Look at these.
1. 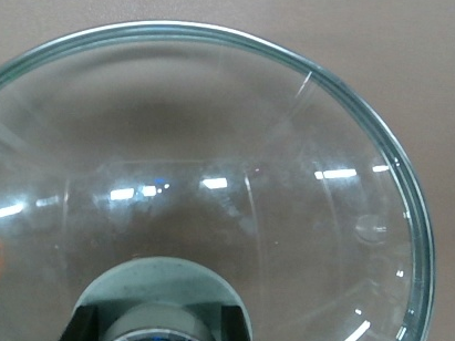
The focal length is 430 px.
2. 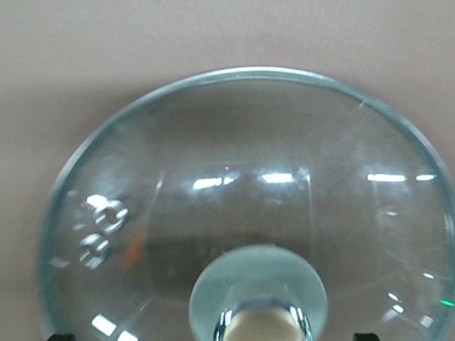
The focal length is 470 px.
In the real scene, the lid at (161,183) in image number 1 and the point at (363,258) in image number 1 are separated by 120 mm, point to point.
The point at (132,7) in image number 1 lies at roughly 208 mm from the camera.
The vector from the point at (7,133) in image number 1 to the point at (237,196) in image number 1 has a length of 124 mm.
